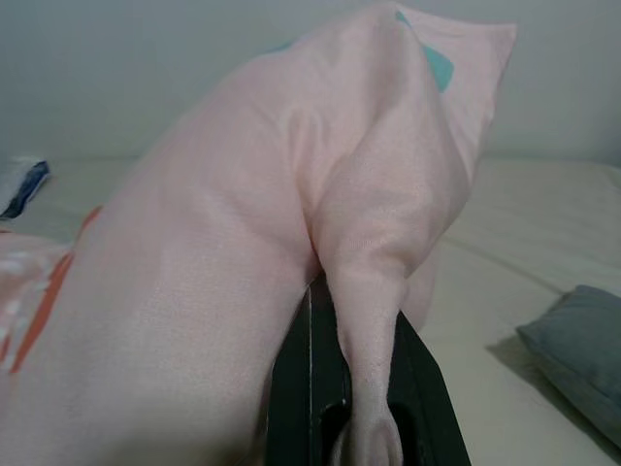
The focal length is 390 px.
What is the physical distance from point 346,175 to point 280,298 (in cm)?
3.8

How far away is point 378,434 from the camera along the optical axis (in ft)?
0.21

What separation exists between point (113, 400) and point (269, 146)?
7.5 cm

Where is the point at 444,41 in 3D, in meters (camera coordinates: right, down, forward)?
(0.060, -0.085, 0.179)

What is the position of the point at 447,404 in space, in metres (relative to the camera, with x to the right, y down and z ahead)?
(0.022, 0.028, 0.064)

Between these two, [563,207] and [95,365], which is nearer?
[95,365]

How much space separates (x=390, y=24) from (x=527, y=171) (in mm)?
893

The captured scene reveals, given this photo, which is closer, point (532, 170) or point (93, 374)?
point (93, 374)

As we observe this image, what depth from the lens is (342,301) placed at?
8.0 centimetres

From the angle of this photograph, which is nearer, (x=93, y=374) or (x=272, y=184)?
(x=93, y=374)

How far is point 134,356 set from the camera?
0.08m

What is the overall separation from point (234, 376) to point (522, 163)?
0.97m

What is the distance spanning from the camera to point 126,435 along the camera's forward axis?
7.2 centimetres

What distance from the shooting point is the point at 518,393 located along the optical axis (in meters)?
0.40

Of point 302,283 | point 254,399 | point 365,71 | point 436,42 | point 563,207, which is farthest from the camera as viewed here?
point 563,207

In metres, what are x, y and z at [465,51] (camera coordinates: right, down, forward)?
(0.069, -0.080, 0.178)

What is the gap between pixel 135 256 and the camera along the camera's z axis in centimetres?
9.3

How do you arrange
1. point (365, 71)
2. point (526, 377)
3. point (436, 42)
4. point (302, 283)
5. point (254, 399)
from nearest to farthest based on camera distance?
point (254, 399) < point (302, 283) < point (365, 71) < point (436, 42) < point (526, 377)

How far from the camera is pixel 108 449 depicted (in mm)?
72

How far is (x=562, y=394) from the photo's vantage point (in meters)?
0.40

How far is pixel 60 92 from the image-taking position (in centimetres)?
83.3

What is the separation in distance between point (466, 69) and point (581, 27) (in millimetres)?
841

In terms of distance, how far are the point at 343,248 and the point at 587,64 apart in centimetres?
96.6
